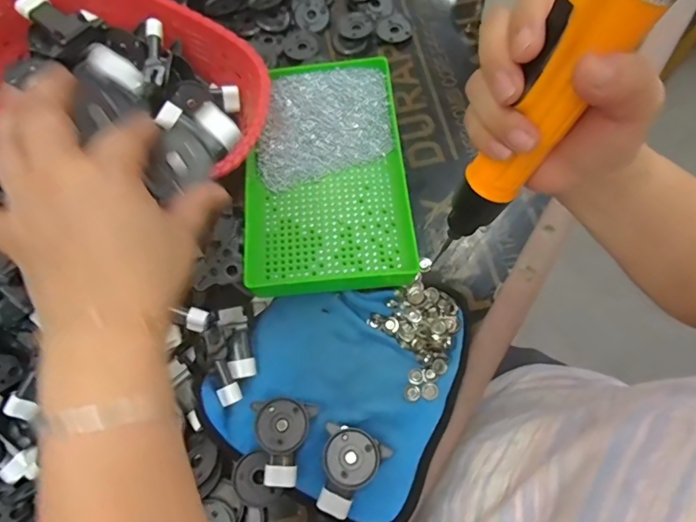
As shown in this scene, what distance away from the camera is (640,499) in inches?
8.76

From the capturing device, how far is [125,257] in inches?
7.85

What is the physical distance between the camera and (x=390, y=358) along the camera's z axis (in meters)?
0.397

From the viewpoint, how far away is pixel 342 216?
1.407 feet

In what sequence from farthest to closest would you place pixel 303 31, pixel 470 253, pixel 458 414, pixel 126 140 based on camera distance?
1. pixel 303 31
2. pixel 470 253
3. pixel 458 414
4. pixel 126 140

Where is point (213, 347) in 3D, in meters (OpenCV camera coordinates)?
(-0.112, 0.072, 0.378)

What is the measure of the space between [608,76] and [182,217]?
0.206 metres

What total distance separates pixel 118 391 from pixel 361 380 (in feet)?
0.792

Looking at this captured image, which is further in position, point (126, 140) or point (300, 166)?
point (300, 166)

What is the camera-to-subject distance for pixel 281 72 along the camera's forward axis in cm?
47.7

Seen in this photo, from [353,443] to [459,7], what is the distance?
20.28 inches

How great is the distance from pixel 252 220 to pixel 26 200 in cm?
23.0

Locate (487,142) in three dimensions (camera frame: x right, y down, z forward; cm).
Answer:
(7.2, -6.0, 23.2)

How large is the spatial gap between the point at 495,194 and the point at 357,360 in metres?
0.203

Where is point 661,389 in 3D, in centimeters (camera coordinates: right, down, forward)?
(19.0, 7.8, 27.4)

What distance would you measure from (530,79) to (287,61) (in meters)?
0.382

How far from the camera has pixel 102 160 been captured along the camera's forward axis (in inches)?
8.20

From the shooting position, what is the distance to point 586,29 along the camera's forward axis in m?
0.182

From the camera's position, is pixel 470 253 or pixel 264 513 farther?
pixel 470 253

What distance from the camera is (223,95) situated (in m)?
0.447

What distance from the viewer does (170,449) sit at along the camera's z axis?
0.200 metres

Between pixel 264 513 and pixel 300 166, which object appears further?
pixel 300 166

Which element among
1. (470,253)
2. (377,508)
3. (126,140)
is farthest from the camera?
(470,253)
